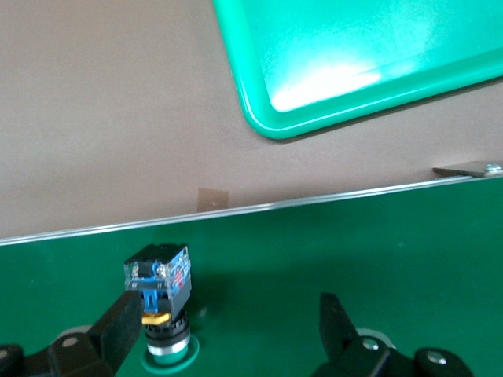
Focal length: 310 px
Which one, up or down in the camera frame, makes the tool point straight at the green tray at x=317, y=64?
Move the hand up.

Left of the end effector or right of it, where's the green tray at x=317, y=64?
Right, as far as I can tell.

Forward distance along the tool axis, fingertips to the green tray at x=317, y=64?
101 mm more.

